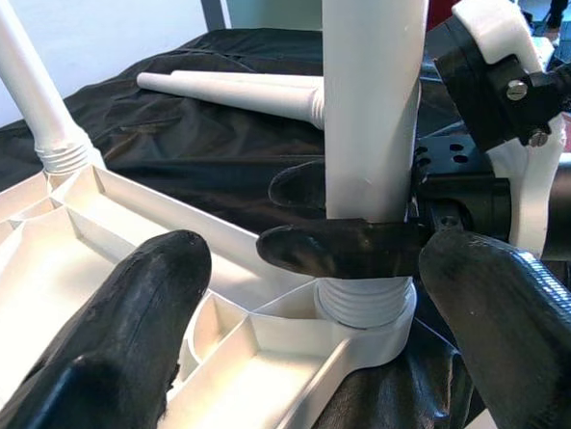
Does the threaded collar at (363, 308) sit beyond the 0.09 metres mark from the camera? (Y/N)
Y
Depth to the spot at pixel (120, 246), please. Tell me briefly.
0.26 metres or so.
the spot at pixel (167, 339) further than 0.12 metres from cam
(Y/N)
N
Which one's further back, the spot at pixel (528, 211) or the spot at pixel (311, 97)? Answer in a sentence.
The spot at pixel (311, 97) is further.
